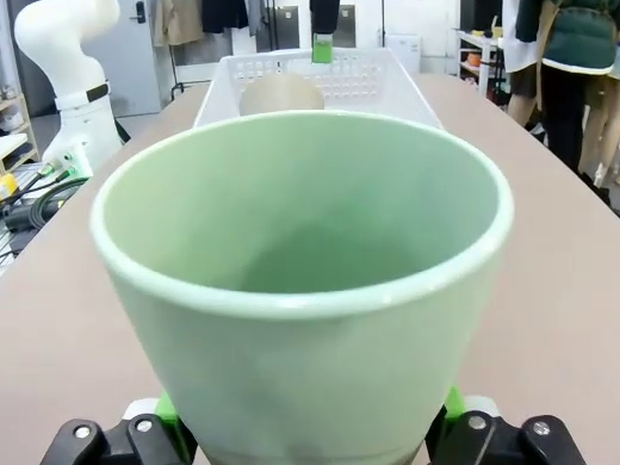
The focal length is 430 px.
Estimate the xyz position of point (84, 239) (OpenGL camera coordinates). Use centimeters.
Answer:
(-21.4, -0.7, -37.2)

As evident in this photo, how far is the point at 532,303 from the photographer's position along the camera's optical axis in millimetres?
272

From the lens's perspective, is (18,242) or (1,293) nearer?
(1,293)

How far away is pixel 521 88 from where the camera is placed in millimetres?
1948

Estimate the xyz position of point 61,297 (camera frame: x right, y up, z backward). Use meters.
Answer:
(-0.196, -0.052, -0.302)

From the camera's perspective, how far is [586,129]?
1807mm

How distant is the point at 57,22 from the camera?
1.981 ft

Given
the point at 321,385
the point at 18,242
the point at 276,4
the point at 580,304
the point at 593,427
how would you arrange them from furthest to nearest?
1. the point at 276,4
2. the point at 18,242
3. the point at 580,304
4. the point at 593,427
5. the point at 321,385

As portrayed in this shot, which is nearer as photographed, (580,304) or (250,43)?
(580,304)

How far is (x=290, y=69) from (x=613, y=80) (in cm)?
186.9

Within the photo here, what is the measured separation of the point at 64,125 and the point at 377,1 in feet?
11.157

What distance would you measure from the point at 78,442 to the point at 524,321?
0.865 feet

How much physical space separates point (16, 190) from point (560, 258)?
0.928m

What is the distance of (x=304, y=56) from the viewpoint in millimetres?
500

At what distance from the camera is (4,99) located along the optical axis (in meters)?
2.568

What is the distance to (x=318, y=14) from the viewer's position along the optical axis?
1.404 ft

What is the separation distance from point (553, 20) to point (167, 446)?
183.4 centimetres

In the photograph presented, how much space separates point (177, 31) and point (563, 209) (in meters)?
3.724

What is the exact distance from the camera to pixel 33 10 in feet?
1.903

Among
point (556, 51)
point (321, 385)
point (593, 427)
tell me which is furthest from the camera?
point (556, 51)

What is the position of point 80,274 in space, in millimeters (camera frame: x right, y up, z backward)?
(-192, -36, -326)

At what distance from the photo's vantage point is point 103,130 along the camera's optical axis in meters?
0.776

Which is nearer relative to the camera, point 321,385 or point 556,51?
point 321,385
